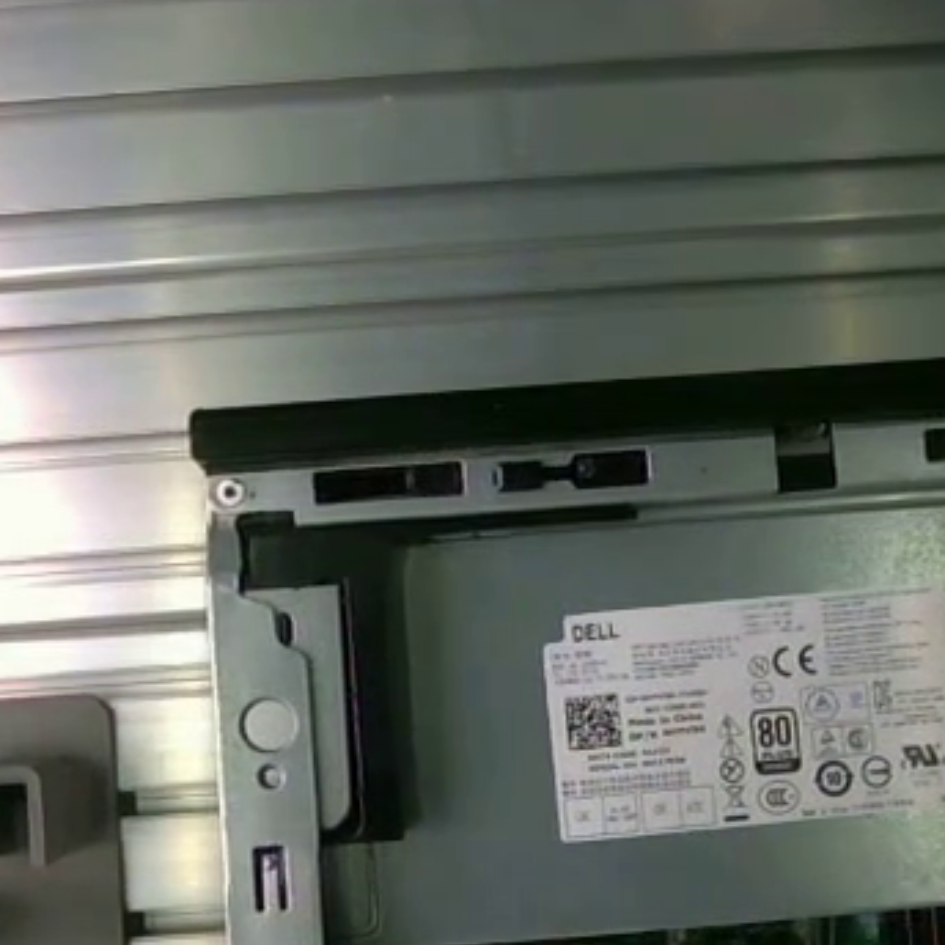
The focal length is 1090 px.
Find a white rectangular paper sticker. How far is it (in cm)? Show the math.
Position in the image: (798, 707)
Edges: (746, 599), (767, 823)
Size in the image = sqrt((767 - 746)**2 + (823 - 599)**2) = 225 px
Real size ~ 4.2 cm
Depth = focal length * real size / size in the image = 1090 * 4.2 / 225 = 20.3 cm
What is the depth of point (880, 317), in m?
0.370
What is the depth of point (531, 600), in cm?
20.5
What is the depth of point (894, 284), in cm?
37.1
